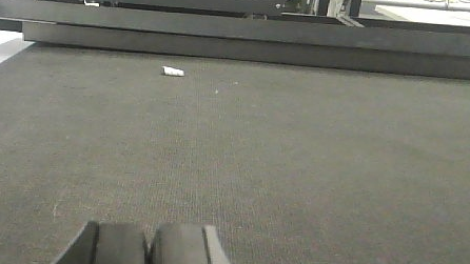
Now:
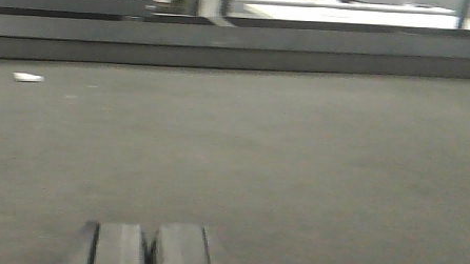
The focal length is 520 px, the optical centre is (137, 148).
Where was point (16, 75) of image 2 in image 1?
[160, 69]
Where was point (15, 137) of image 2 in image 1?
[173, 128]
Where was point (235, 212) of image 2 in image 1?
[419, 222]
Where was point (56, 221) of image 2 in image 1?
[233, 213]
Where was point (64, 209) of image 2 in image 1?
[238, 202]
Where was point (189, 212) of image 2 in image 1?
[368, 217]
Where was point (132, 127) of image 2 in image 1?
[286, 126]
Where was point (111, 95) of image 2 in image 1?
[256, 92]
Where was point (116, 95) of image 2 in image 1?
[262, 93]
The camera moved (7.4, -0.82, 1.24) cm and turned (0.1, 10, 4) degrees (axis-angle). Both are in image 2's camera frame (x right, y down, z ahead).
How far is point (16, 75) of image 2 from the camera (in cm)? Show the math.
Same point in image 1: (160, 69)
Lens distortion: small
Corrected for the turn = (160, 69) rotated by (-0.1, -10, -4) degrees = (63, 71)
Shift in x = 63 − 16 = 47 px
Pixels from centre = 63 − 137 = -74 px
Depth = (focal length × move right − pixels from centre × move ahead) ÷ shift = (520 × 7.4 − (-74) × 1.24) ÷ 47 = (3848 − (-91.76)) ÷ 47 = 3939.76 ÷ 47 = 83.8 cm
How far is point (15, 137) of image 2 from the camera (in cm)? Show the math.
Same point in image 1: (173, 128)
Lens distortion: small
Corrected for the turn = (173, 128) rotated by (-0.1, -10, -4) degrees = (81, 130)
Shift in x = 81 − 15 = 66 px
Pixels from centre = 81 − 137 = -56 px
Depth = (focal length × move right − pixels from centre × move ahead) ÷ shift = (520 × 7.4 − (-56) × 1.24) ÷ 66 = (3848 − (-69.44)) ÷ 66 = 3917.44 ÷ 66 = 59.4 cm
